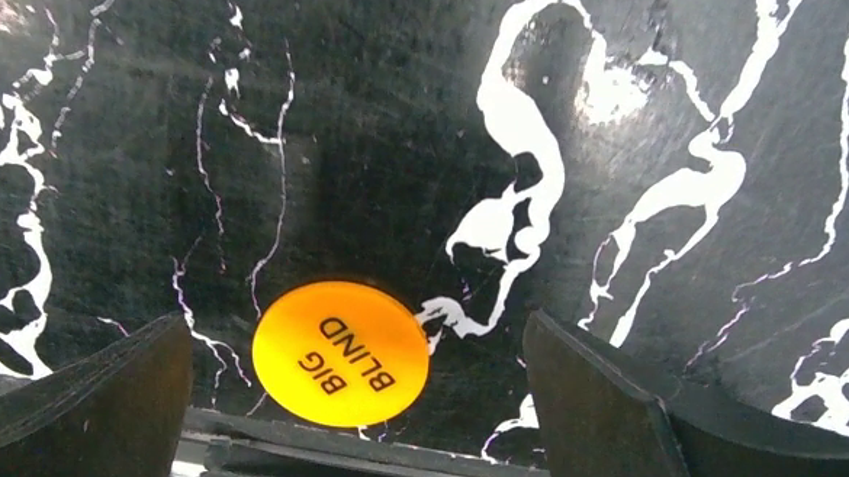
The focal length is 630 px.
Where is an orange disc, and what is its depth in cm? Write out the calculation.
Pixel: (338, 344)
Edges: (253, 354), (428, 354)
Apparent size = 428 - 253 = 175 px
Physical size: about 4.9 cm
Depth = focal length * physical size / apparent size = 630 * 4.9 / 175 = 17.6 cm
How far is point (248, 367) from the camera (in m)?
0.182
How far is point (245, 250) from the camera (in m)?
0.163
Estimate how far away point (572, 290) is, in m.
0.162
